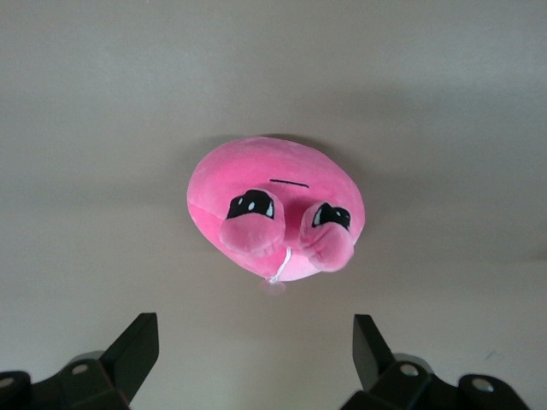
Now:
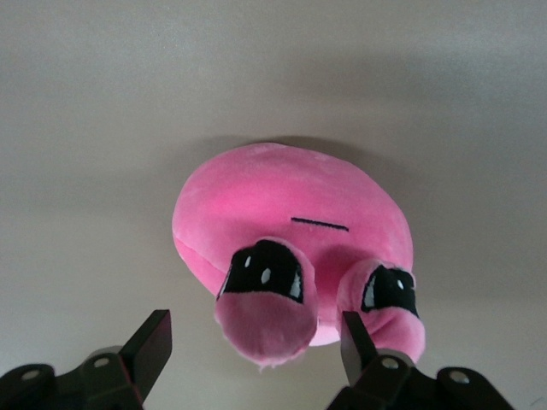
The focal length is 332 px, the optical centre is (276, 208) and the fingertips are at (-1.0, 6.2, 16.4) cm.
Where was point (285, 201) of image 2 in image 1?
[265, 169]
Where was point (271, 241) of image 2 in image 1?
[255, 189]
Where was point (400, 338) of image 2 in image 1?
[333, 240]
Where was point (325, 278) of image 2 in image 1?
[292, 217]
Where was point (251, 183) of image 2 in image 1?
[243, 159]
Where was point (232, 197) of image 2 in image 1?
[230, 169]
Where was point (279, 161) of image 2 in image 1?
[262, 145]
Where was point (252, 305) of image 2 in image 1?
[242, 221]
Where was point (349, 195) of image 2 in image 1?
[310, 166]
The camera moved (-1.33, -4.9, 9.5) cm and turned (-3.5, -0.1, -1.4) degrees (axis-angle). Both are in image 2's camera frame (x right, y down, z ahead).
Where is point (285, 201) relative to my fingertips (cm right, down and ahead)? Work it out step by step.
Match in image 1: (265, 169)
Lens distortion: small
Without the rotation = (265, 169) rotated by (3.5, 0.1, 1.4) degrees = (267, 148)
Parallax in y = 148 - 201 = -53 px
Pixels from centre = 148 - 208 = -60 px
Depth = (focal length * move down - pixels from centre * move ahead) / parallax = (332 * (-4.9) - (-60) * 9.5) / (-53) = (-1626.8 - (-570)) / (-53) = -1056.8 / (-53) = 19.9 cm
Right of the camera = (x - centre x) * depth / focal length = (285 - 276) * 19.9 / 332 = 0.5 cm
Down from the camera = (y - centre y) * depth / focal length = (201 - 208) * 19.9 / 332 = -0.4 cm
From the fingertips = (right, down, depth) - fingertips = (0.5, -0.4, 19.9) - (-1.0, 6.2, 16.4) = (1.5, -6.6, 3.5) cm
Between the fingers? no
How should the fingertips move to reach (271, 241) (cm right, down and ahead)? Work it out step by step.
Match in image 1: (255, 189)
Lens distortion: small
Without the rotation = (255, 189) rotated by (3.5, 0.1, 1.4) degrees = (256, 168)
Parallax in y = 168 - 241 = -73 px
Pixels from centre = 168 - 208 = -40 px
Depth = (focal length * move down - pixels from centre * move ahead) / parallax = (332 * (-4.9) - (-40) * 9.5) / (-73) = (-1626.8 - (-380)) / (-73) = -1246.8 / (-73) = 17.1 cm
Right of the camera = (x - centre x) * depth / focal length = (271 - 276) * 17.1 / 332 = -0.3 cm
Down from the camera = (y - centre y) * depth / focal length = (241 - 208) * 17.1 / 332 = 1.7 cm
From the fingertips = (right, down, depth) - fingertips = (-0.3, 1.7, 17.1) - (-1.0, 6.2, 16.4) = (0.7, -4.5, 0.7) cm
Between the fingers? no
